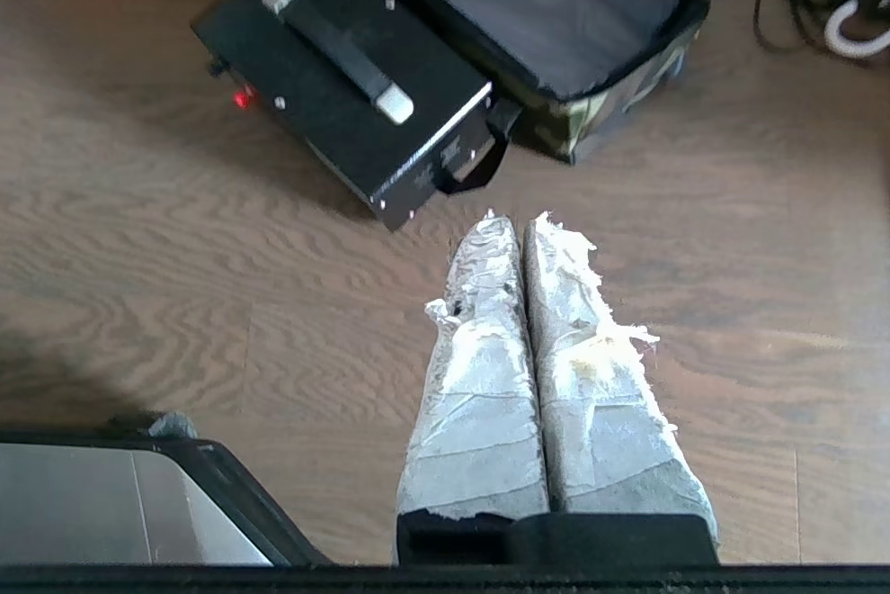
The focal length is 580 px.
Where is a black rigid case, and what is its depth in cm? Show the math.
Pixel: (396, 163)
Edges: (304, 140), (415, 19)
Size in the image = √((415 - 304)² + (140 - 19)²) = 164 px
Real size ≈ 16.5 cm
Distance = focal length × real size / size in the image = 580 × 16.5 / 164 = 58.4 cm
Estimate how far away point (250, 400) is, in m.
0.657
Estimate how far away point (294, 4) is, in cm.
57.2
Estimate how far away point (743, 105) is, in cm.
70.8
